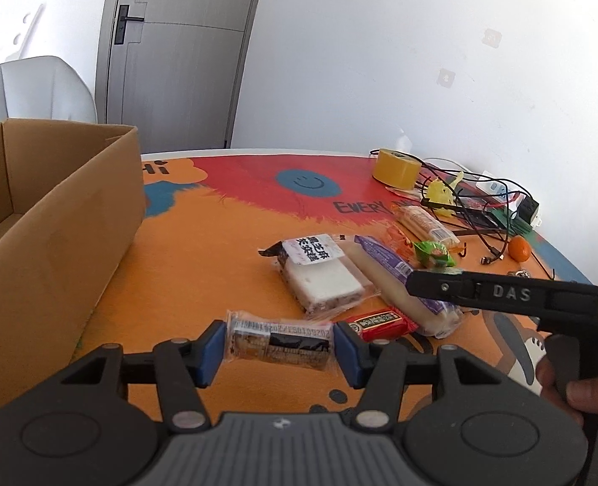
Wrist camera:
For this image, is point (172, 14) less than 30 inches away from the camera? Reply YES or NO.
NO
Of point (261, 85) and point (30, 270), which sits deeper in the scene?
point (261, 85)
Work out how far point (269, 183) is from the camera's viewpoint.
Close to 16.2 inches.
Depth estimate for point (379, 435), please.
I'd say 2.1 inches.
